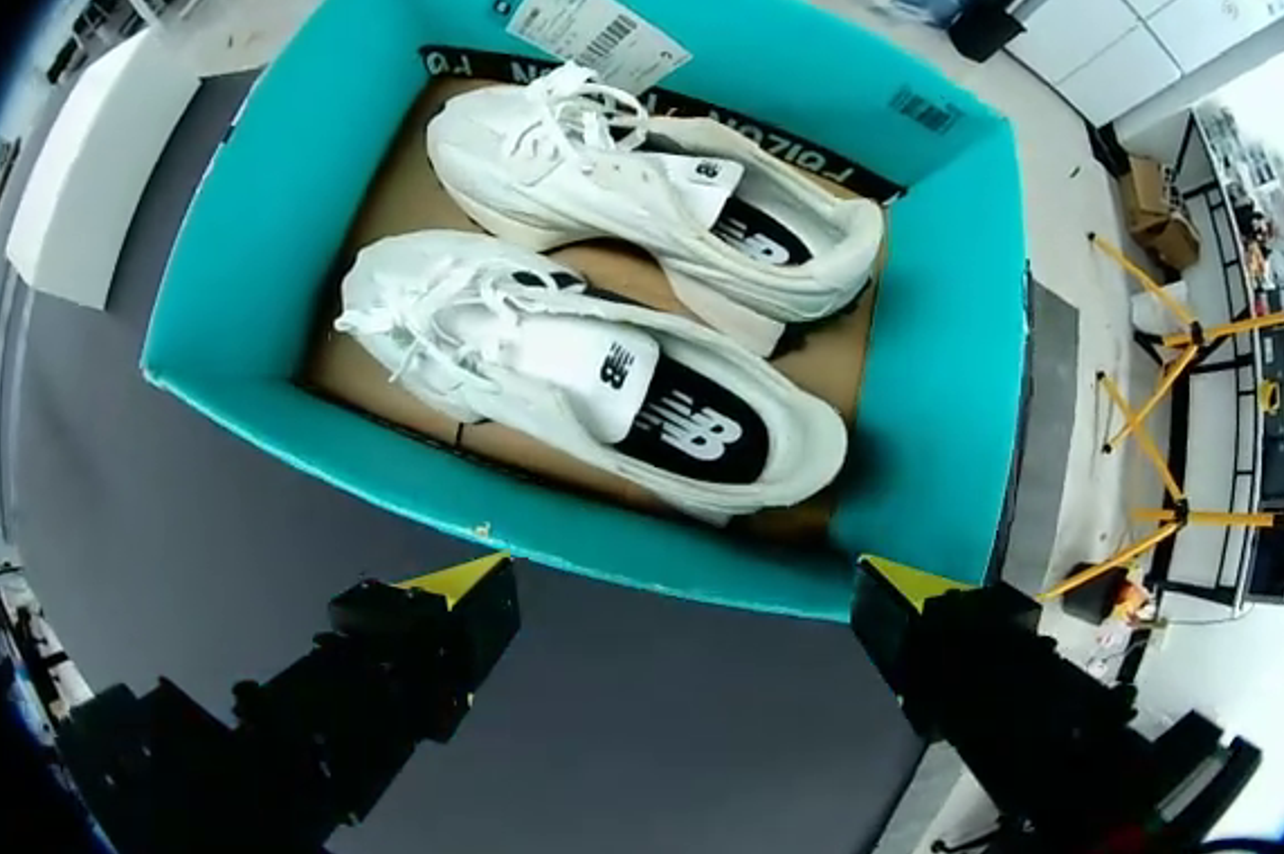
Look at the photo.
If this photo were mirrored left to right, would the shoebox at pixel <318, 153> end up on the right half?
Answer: yes
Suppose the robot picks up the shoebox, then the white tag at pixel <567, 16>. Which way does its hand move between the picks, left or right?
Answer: right
